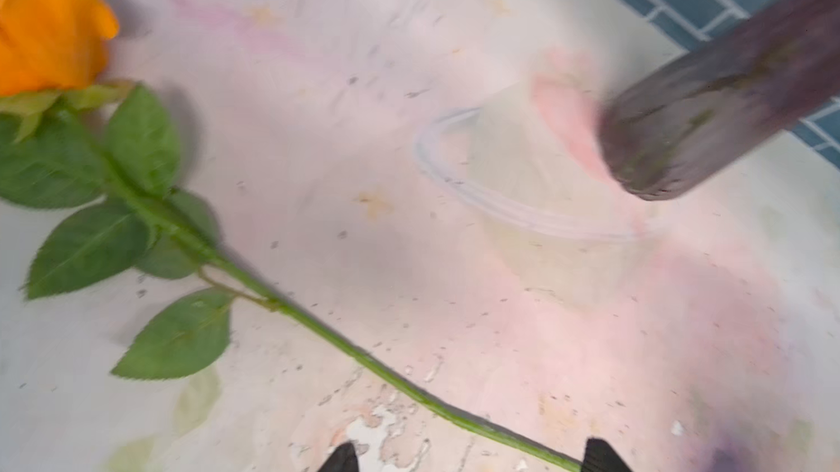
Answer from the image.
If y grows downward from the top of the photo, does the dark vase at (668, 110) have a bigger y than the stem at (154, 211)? No.
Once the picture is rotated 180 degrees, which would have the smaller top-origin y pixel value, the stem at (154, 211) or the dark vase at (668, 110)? The stem.
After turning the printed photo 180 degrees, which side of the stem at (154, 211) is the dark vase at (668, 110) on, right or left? Left.
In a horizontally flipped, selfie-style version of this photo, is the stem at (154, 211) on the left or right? Right.
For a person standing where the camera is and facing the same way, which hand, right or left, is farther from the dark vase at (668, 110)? Left.
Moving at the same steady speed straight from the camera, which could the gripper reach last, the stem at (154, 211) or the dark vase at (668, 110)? The dark vase.
